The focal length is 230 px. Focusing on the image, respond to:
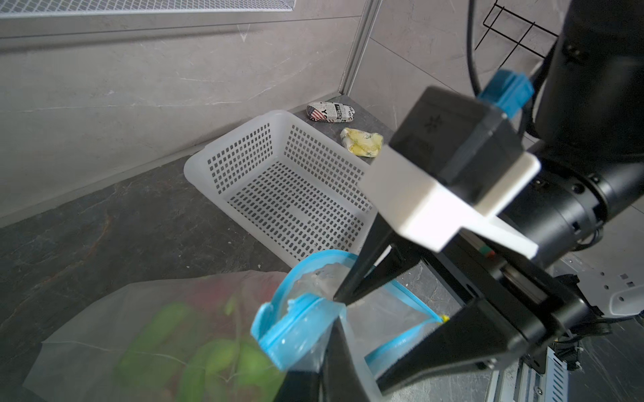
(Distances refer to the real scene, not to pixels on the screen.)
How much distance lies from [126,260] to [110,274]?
0.96 inches

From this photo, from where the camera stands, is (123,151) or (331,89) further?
(331,89)

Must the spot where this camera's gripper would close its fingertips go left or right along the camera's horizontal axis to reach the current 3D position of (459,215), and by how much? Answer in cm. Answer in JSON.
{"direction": "right", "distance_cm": 4.8}

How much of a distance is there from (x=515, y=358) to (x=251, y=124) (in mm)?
468

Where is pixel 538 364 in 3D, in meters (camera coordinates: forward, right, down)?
(0.422, 0.407, 0.303)

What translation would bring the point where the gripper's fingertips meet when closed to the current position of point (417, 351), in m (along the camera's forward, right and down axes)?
(0.013, 0.046, 0.022)

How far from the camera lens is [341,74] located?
85.2 cm

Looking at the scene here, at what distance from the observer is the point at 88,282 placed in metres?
0.331

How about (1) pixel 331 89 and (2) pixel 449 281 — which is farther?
(1) pixel 331 89

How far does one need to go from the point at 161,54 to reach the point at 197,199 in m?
0.247

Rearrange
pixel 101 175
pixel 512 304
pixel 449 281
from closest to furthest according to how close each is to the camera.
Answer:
pixel 512 304
pixel 449 281
pixel 101 175

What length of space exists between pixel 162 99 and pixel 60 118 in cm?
14.5

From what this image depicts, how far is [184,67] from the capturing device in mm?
429

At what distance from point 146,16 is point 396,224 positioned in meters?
0.481

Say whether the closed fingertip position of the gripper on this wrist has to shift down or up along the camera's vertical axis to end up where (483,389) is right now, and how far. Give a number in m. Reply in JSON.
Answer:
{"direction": "down", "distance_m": 0.265}

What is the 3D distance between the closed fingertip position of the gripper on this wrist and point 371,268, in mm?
62

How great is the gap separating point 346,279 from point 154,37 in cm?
46.9

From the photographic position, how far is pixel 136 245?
0.375 metres

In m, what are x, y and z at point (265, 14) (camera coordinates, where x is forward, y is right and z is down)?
(0.485, -0.121, -0.359)

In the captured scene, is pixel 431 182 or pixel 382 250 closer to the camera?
pixel 431 182

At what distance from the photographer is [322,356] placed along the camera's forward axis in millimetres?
68

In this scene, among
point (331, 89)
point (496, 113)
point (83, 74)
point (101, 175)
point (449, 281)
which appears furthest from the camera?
point (331, 89)

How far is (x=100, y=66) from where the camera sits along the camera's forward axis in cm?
34.2

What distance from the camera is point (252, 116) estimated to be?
637 mm

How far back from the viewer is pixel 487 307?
0.101 metres

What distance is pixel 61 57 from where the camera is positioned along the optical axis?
0.308 meters

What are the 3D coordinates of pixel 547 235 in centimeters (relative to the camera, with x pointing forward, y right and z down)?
(12.0, 12.0, 2.2)
